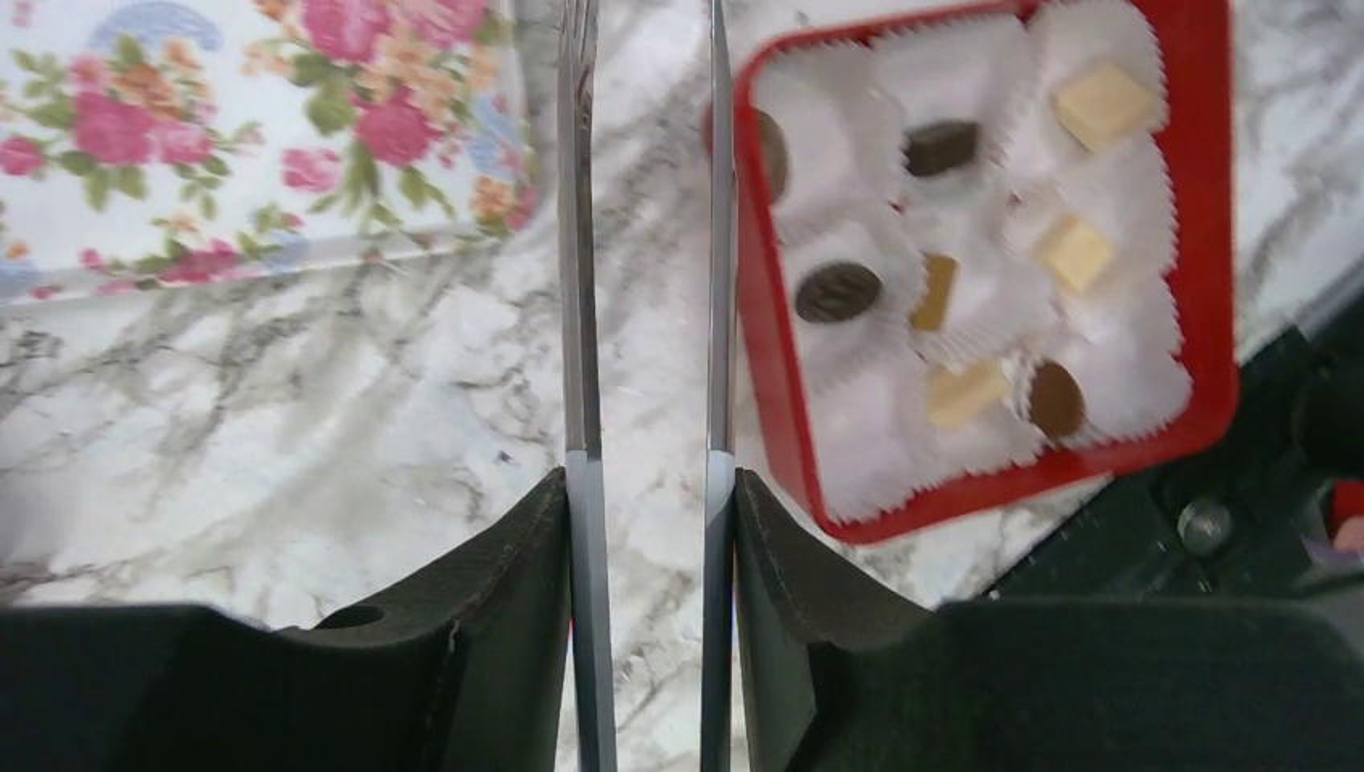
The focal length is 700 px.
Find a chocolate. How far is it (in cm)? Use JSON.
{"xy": [840, 290], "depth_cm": 29.0}
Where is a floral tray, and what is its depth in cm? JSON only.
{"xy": [243, 137], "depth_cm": 24.4}
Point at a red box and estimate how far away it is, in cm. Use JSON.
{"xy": [1191, 143], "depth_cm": 27.2}
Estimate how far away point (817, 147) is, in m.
0.27
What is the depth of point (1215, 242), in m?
0.27
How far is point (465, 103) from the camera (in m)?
0.26
